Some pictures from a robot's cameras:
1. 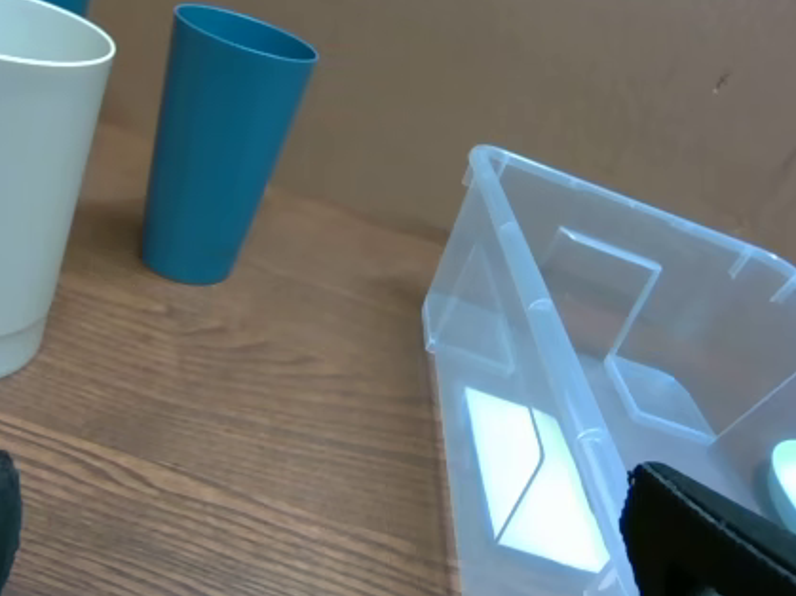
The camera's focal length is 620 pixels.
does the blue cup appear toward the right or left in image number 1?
left
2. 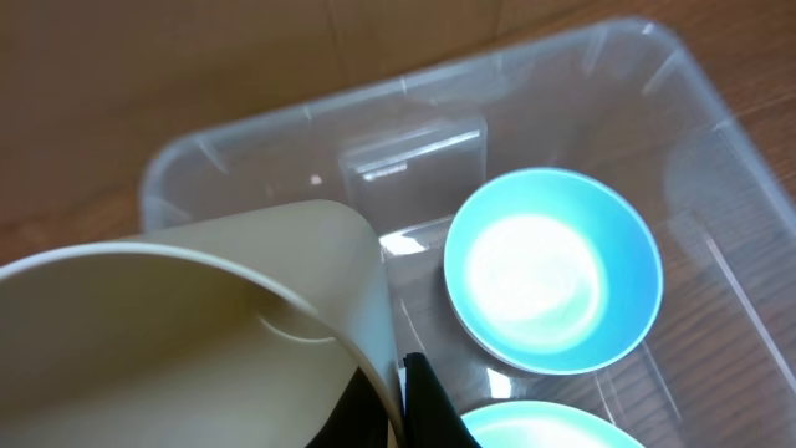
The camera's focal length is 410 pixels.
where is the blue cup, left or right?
right
